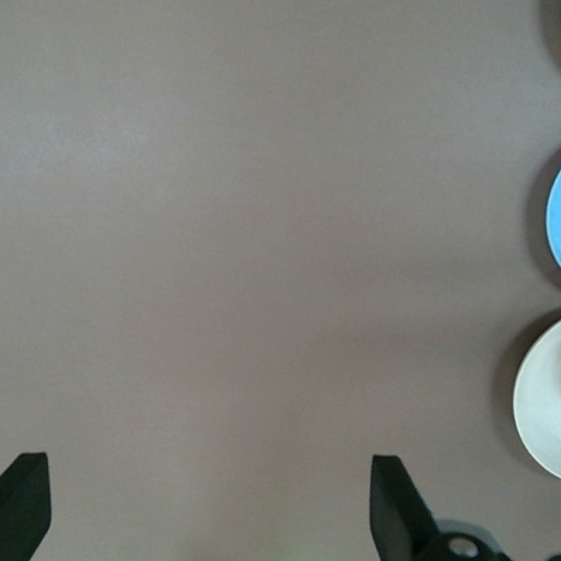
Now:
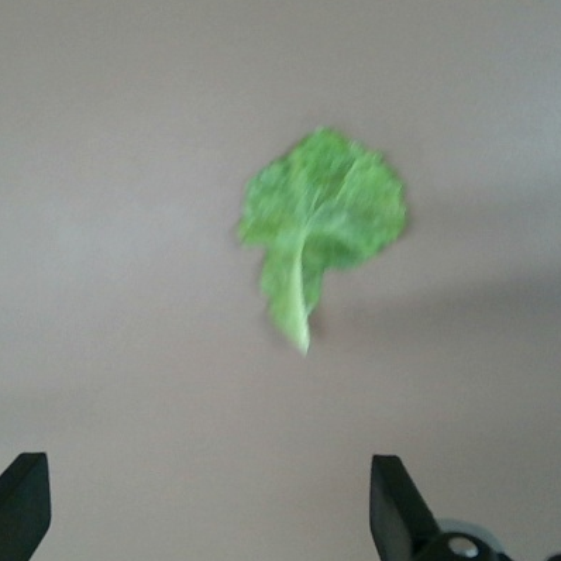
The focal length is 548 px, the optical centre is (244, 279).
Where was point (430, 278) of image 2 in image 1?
[317, 119]
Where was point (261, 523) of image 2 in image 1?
[171, 291]
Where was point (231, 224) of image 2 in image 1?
[178, 58]
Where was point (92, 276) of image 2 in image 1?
[65, 84]
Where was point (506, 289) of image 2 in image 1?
[369, 135]
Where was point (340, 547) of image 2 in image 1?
[227, 315]
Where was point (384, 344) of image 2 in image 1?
[278, 165]
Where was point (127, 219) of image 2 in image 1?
[99, 42]
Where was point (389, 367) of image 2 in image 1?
[280, 182]
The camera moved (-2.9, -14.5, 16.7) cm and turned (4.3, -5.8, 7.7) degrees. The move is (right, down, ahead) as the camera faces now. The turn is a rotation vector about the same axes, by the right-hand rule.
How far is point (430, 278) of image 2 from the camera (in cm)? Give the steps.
Same point in image 1: (317, 119)
Lens distortion: small
Corrected for the turn = (317, 119) rotated by (-4.3, 5.8, -7.7) degrees = (353, 148)
Disparity in y = 148 - 278 = -130 px
Pixels from centre = 148 - 279 = -131 px
Depth = (focal length × move down - pixels from centre × move ahead) / disparity = (548 × (-14.5) - (-131) × 16.7) / (-130) = (-7946 - (-2187.7)) / (-130) = -5758.3 / (-130) = 44.3 cm
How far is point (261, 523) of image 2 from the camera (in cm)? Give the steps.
Same point in image 1: (171, 291)
Lens distortion: small
Corrected for the turn = (171, 291) rotated by (-4.3, 5.8, -7.7) degrees = (232, 338)
Disparity in y = 338 - 523 = -185 px
Pixels from centre = 338 - 279 = 59 px
Depth = (focal length × move down - pixels from centre × move ahead) / disparity = (548 × (-14.5) - 59 × 16.7) / (-185) = (-7946 - 985.3) / (-185) = -8931.3 / (-185) = 48.3 cm
